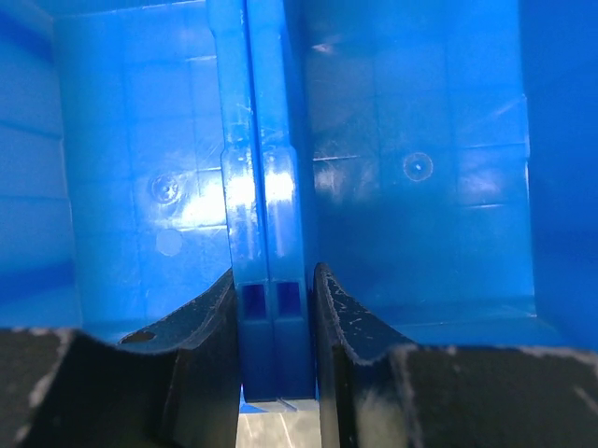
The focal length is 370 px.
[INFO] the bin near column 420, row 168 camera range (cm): 21
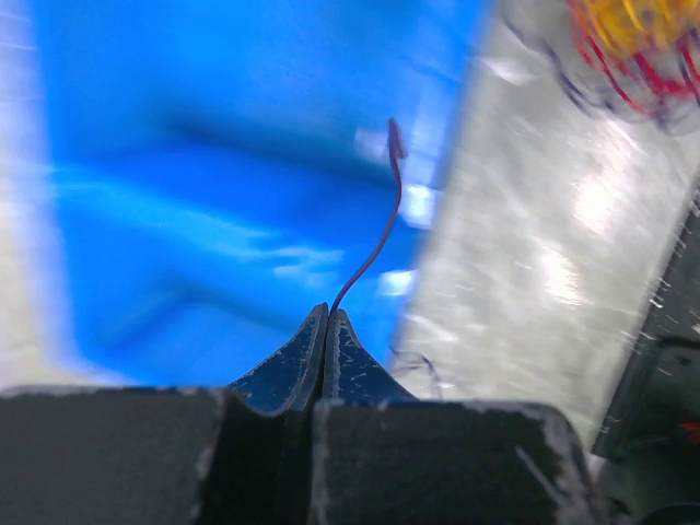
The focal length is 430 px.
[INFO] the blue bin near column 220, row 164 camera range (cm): 31
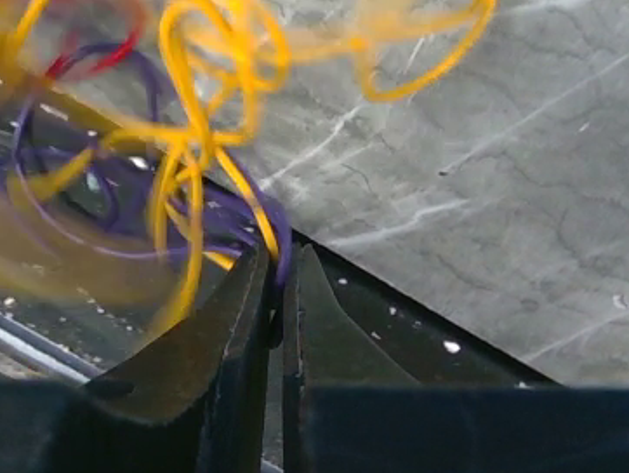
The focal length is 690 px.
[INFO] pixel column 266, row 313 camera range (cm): 11
